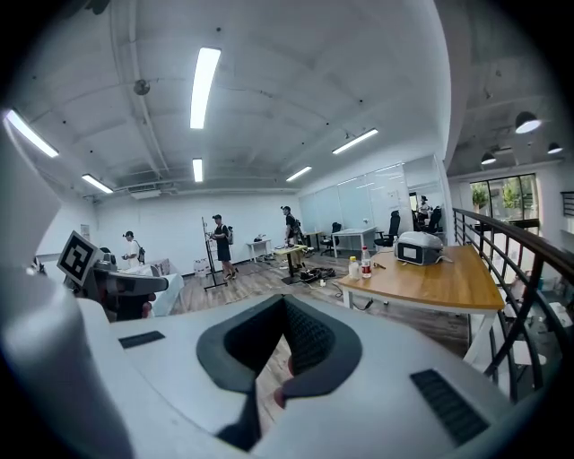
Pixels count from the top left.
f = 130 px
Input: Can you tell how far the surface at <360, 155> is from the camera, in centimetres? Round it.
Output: The estimated depth of the surface at <360, 155> from the camera is 365 centimetres.
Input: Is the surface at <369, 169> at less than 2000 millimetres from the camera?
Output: No
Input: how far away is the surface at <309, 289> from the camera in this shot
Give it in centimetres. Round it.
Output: The surface at <309, 289> has a depth from the camera of 237 centimetres.
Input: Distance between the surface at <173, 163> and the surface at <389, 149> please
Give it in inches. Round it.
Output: Taking depth into account, the surface at <173, 163> and the surface at <389, 149> are 250 inches apart.
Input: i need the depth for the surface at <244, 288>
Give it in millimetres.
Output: The surface at <244, 288> sits 2830 millimetres from the camera.
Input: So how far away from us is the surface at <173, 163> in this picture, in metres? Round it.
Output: The surface at <173, 163> appears at a camera distance of 3.27 metres.
